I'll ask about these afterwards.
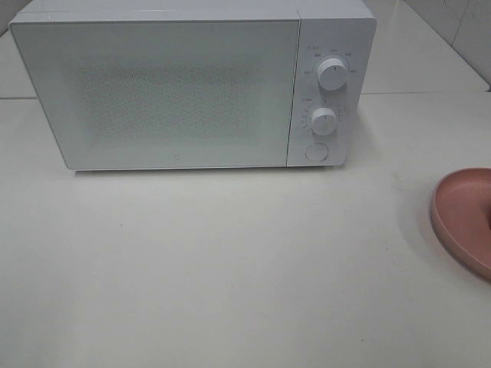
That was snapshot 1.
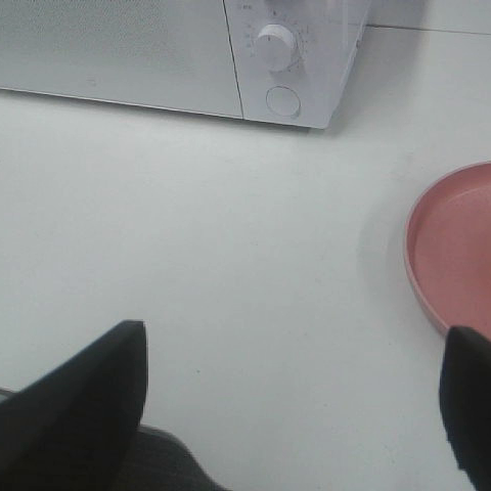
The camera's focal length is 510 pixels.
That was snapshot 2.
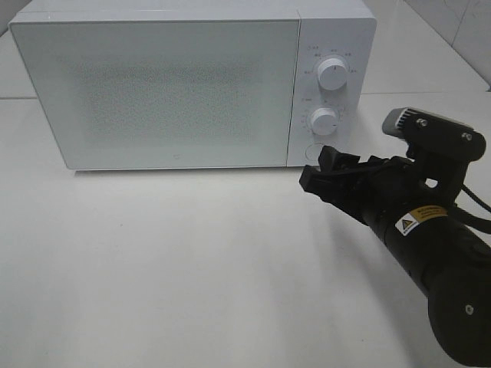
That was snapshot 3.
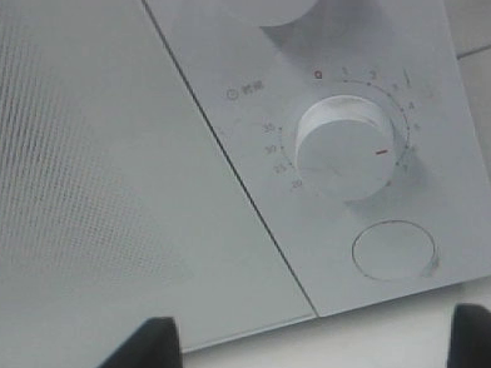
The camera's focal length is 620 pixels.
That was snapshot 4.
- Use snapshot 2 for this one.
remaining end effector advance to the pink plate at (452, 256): 28.4 centimeters
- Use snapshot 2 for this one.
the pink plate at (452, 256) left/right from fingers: right: 13.4 centimeters
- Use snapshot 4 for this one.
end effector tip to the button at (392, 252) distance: 15.1 centimeters
